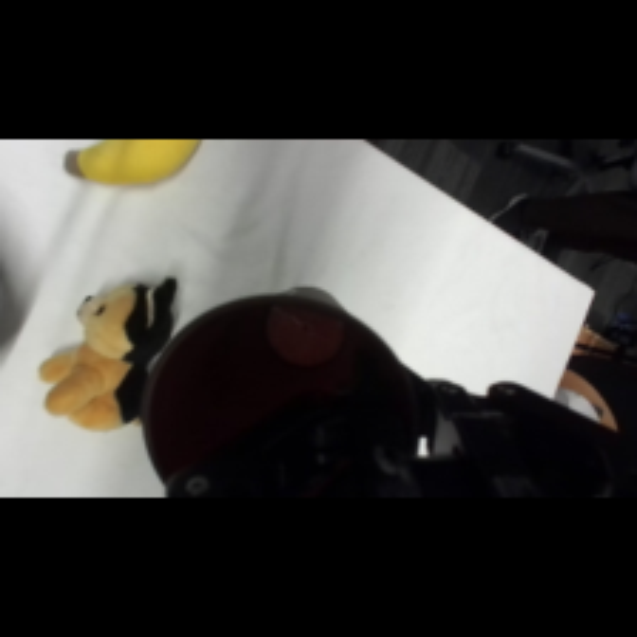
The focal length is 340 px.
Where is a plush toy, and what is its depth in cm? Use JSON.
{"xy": [100, 382], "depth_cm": 26.6}
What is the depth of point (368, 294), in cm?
40.4
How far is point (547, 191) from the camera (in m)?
2.090
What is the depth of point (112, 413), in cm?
27.6
